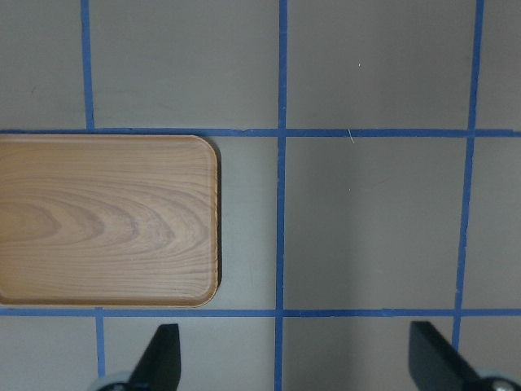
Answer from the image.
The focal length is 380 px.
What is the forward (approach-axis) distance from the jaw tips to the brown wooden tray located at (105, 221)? About 13.0 inches.
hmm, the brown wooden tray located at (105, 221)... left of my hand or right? Left.
